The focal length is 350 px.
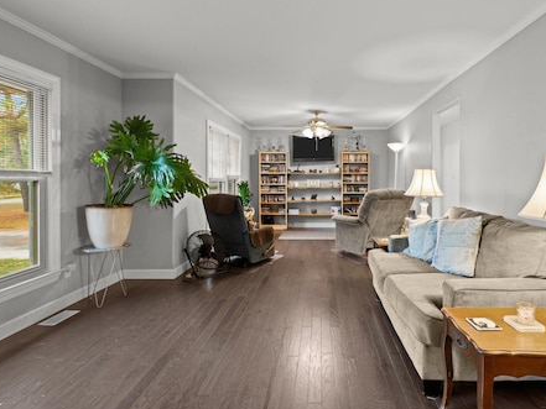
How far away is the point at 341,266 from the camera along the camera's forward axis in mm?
4950

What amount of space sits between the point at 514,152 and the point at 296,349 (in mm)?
2421

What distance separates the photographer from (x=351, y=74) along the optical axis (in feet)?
13.7

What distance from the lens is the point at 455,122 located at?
187 inches

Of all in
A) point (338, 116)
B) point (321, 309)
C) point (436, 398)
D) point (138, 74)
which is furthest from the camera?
point (338, 116)

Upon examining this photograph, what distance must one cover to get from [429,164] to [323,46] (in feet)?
9.03

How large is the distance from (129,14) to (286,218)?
628 centimetres

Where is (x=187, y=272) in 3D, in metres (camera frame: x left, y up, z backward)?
(1.11, -0.91, -4.93)

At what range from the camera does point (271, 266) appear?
5085mm

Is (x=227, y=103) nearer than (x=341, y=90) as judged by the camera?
No

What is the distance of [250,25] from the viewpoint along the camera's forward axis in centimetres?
294

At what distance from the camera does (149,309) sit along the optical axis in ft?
11.8

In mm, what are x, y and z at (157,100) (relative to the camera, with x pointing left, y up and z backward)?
(1402, 1308, -4482)

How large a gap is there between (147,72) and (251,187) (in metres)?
4.75

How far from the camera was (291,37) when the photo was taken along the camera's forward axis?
3.16 metres

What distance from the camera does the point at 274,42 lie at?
329 centimetres

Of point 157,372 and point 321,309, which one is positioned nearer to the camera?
point 157,372

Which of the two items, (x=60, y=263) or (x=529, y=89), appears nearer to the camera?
(x=529, y=89)

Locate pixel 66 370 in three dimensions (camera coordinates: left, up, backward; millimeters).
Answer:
(1341, -1090, -2563)

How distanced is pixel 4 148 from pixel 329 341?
304 cm

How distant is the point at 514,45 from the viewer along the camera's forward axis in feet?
8.76

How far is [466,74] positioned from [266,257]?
3.68 m

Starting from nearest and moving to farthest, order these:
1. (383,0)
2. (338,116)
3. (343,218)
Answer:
(383,0) < (343,218) < (338,116)
